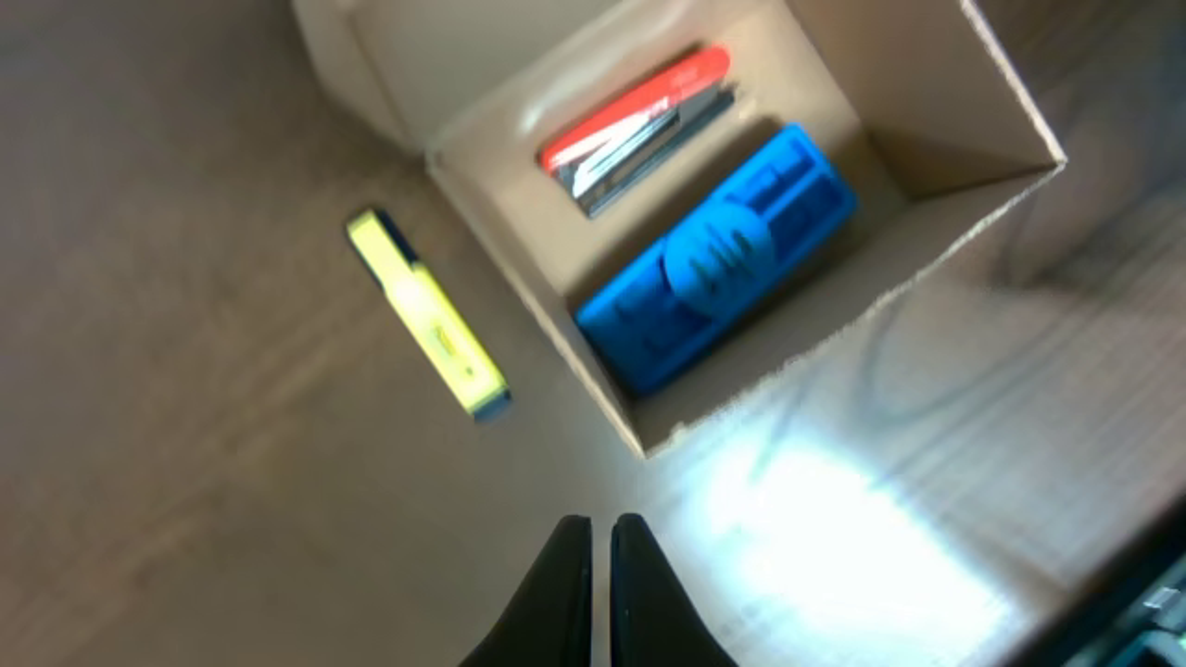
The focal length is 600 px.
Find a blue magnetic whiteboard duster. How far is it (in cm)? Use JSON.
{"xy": [664, 308], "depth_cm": 29.4}
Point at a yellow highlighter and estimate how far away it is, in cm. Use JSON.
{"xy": [427, 312], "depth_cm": 30.9}
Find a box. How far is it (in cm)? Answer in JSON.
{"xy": [471, 75], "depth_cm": 30.5}
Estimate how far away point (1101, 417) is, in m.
0.32
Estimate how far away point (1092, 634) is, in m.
0.32
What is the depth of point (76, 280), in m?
0.31
